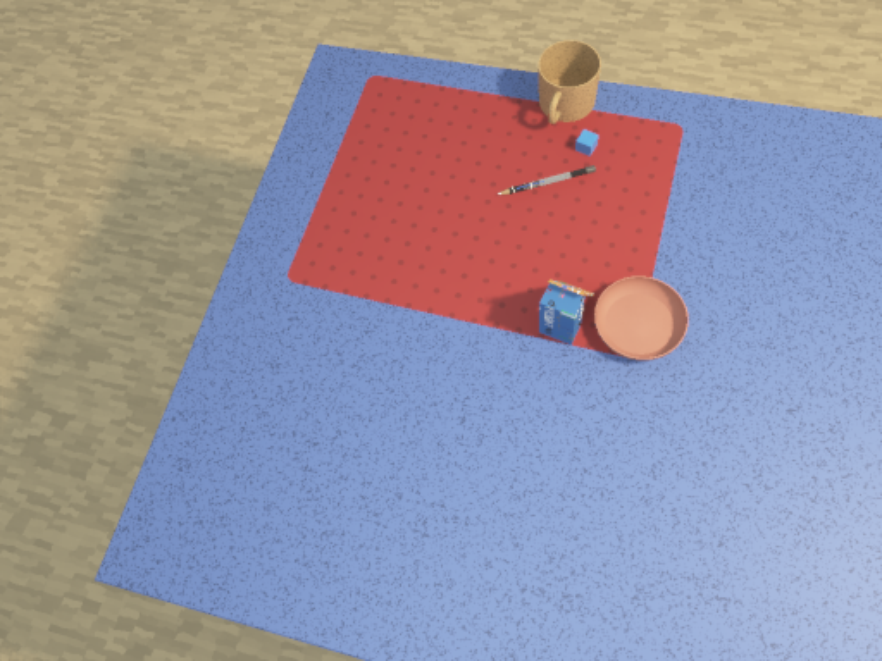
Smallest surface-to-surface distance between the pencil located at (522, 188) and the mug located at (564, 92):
75 millimeters
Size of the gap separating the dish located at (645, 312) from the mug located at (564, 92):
261 millimeters
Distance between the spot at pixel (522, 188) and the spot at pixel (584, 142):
110 millimeters
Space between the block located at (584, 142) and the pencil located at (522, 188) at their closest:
19 millimeters
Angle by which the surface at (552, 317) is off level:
89 degrees
